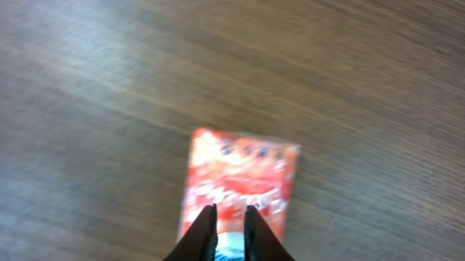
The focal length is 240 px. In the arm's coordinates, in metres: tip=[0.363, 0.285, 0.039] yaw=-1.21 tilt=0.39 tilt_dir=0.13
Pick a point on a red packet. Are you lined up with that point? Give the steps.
Red packet: at (241, 163)
Going straight down, the gripper lands at: (225, 195)
Error right in the picture ≈ 0.009 m
Error up in the picture ≈ 0.017 m
Picture right, in the arm's axes = (cos(yaw), sin(yaw)) = (cos(-1.21), sin(-1.21)) = (0.353, -0.936)
Picture up, in the arm's axes = (-sin(yaw), cos(yaw)) = (0.936, 0.353)
Move = error right * picture right + error up * picture up = 0.009 * (0.353, -0.936) + 0.017 * (0.936, 0.353) = (0.019, -0.002) m
Target = tip + move = (0.363, 0.285) + (0.019, -0.002) = (0.382, 0.283) m
Length of the move = sqrt(0.019^2 + (-0.002)^2) = 0.019 m
Lined up (within 0.02 m)? 0.019 < 0.02, so yes
